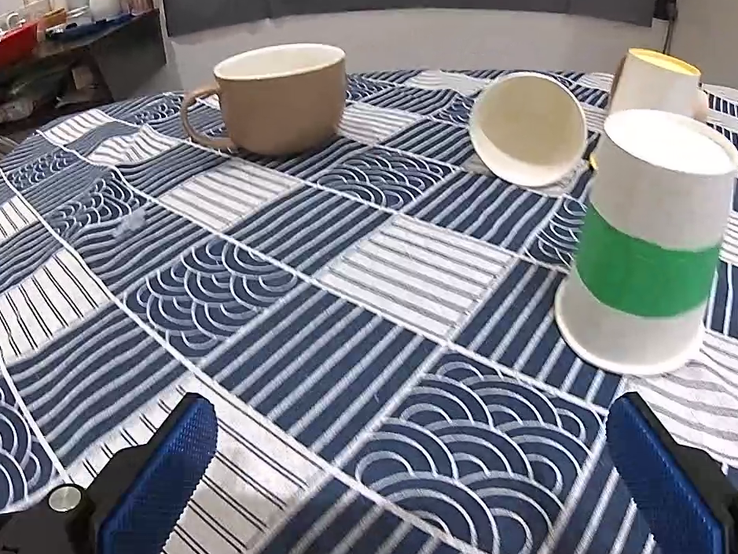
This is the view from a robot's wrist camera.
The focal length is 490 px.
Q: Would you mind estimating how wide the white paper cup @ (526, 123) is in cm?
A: 7.7cm.
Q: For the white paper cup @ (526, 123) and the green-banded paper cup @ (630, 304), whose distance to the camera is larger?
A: The white paper cup.
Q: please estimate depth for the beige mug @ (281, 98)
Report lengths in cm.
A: 30.8cm.
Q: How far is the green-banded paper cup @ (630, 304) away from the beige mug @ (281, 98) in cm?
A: 25.3cm.
